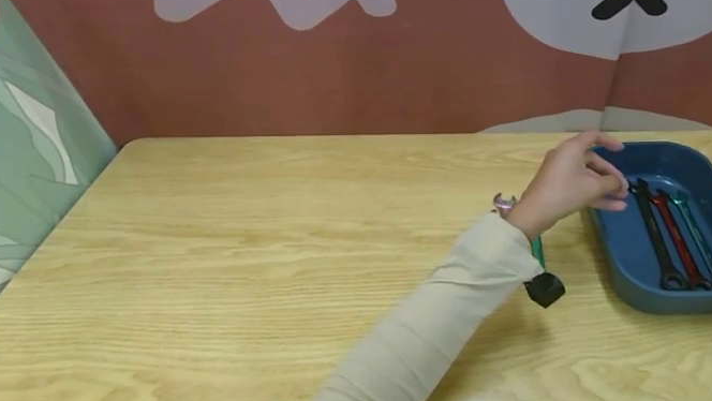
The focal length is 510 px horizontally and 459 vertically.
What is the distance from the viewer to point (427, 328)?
1.362 feet

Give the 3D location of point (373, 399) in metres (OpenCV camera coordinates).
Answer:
(0.016, 0.161, 0.406)

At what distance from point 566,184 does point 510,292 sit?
0.117 meters

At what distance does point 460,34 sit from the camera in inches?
23.94

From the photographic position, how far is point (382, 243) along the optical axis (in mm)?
637

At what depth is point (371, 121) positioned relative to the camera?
2.463ft

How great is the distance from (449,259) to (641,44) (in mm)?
433

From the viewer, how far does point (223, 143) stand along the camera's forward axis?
81.4cm

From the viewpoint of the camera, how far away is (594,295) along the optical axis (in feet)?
1.742

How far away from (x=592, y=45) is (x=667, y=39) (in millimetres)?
102

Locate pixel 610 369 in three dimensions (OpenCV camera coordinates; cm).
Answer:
(24.2, 18.1, 47.6)

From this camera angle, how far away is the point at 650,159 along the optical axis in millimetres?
608

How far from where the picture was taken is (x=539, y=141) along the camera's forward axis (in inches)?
27.97

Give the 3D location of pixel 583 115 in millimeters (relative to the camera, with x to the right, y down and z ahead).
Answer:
(337, -136, 698)

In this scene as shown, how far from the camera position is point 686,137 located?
27.15 inches

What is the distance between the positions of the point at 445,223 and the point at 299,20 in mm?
336
